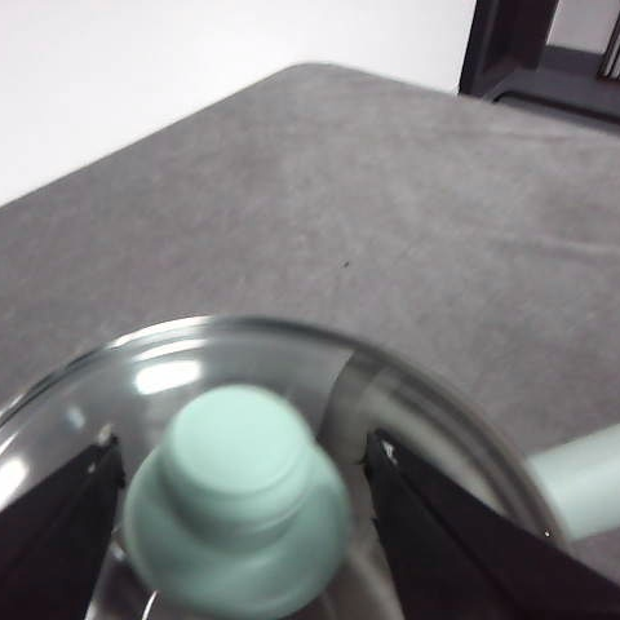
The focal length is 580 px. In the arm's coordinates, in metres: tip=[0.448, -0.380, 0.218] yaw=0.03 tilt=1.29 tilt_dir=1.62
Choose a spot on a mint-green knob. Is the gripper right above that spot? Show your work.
Mint-green knob: at (238, 496)
Where the gripper would land: (249, 451)
Gap right in the image ≈ -0.002 m
Gap up in the image ≈ -0.014 m
Image right, in the arm's axes = (cos(yaw), sin(yaw)) = (cos(0.03), sin(0.03)) = (1.000, 0.030)
Image up, in the arm's axes = (-sin(yaw), cos(yaw)) = (-0.030, 1.000)
Move = gap right · image right + gap up · image up = -0.002 · (1.000, 0.030) + (-0.014) · (-0.030, 1.000) = (-0.002, -0.014) m
Target = tip + move = (0.448, -0.380) + (-0.002, -0.014) = (0.446, -0.394) m
Length of the move = √((-0.002)² + (-0.014)²) = 0.014 m
Lined up (within 0.02 m)? 0.014 < 0.02, so yes
